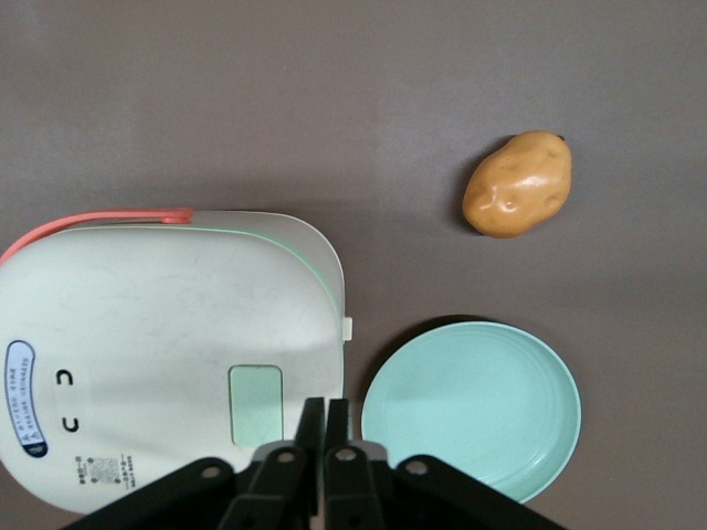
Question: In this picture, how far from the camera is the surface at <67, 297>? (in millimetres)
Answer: Roughly 198 mm from the viewpoint.

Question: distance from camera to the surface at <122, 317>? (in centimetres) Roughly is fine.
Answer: Its depth is about 20 cm.

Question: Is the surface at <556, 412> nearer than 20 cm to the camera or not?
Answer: Nope

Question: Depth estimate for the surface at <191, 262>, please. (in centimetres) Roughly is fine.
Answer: 20 cm from the camera.

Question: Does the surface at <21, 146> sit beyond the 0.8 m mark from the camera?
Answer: Nope

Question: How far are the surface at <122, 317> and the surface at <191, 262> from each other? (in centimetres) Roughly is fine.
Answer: Close to 4 cm.

